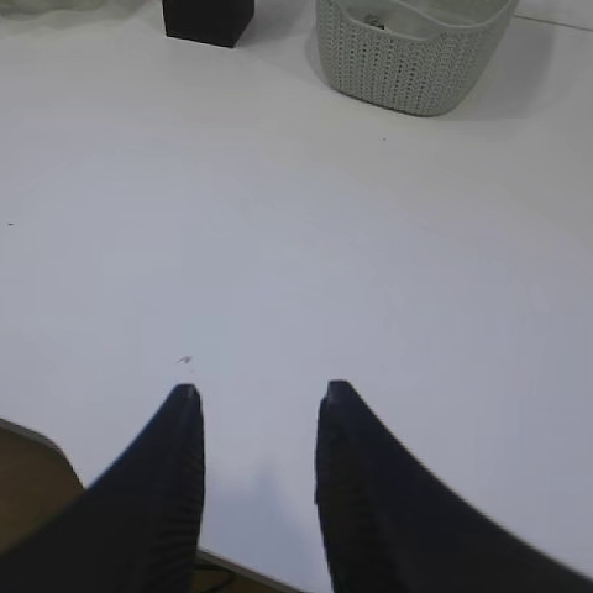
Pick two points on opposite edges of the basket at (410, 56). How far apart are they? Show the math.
Physical size ≈ 13.8 cm
Opposite edges: (320, 58), (489, 58)
Size in pixels = 489 − 320 = 169 px
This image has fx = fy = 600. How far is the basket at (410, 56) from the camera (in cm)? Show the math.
Depth = focal length × physical size / size in pixels = 600 × 13.8 / 169 = 49.0 cm
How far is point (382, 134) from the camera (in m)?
0.514
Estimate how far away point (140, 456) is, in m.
0.089
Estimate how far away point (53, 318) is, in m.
0.394
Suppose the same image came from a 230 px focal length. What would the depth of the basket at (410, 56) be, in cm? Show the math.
Depth = focal length × physical size / size in pixels = 230 × 13.8 / 169 = 18.8 cm
